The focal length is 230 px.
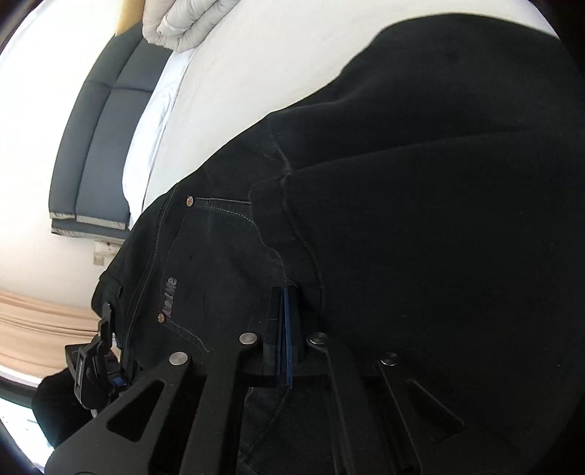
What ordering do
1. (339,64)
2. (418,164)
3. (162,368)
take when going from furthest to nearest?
(339,64)
(418,164)
(162,368)

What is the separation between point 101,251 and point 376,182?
204.3 centimetres

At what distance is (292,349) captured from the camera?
0.078 meters

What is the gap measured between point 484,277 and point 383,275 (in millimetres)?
47

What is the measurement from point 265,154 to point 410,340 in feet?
0.496

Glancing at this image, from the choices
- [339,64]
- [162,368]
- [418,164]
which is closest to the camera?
[162,368]

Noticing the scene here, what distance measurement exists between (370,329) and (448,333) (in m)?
0.038

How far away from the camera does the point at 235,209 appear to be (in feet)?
0.565

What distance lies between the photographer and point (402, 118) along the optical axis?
3.63 inches

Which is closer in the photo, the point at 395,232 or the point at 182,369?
the point at 182,369

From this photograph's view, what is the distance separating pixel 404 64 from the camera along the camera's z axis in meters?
0.086

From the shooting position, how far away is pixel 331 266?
0.368 feet

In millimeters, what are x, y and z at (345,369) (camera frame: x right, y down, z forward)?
(17, 40, 63)

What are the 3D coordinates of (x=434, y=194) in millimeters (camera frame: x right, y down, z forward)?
(60, -20, 81)

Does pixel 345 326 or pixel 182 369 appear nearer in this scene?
pixel 182 369

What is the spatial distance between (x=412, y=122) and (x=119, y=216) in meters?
1.744

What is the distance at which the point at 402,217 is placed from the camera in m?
0.089

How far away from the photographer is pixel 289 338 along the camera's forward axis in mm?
84

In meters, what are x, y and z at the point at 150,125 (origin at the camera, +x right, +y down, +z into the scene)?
(-0.706, -0.585, 0.866)

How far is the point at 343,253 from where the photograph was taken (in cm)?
10.8

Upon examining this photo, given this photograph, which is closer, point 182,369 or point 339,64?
point 182,369

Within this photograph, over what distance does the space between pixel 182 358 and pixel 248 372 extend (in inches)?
0.96

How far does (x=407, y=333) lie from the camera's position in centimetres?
8.7
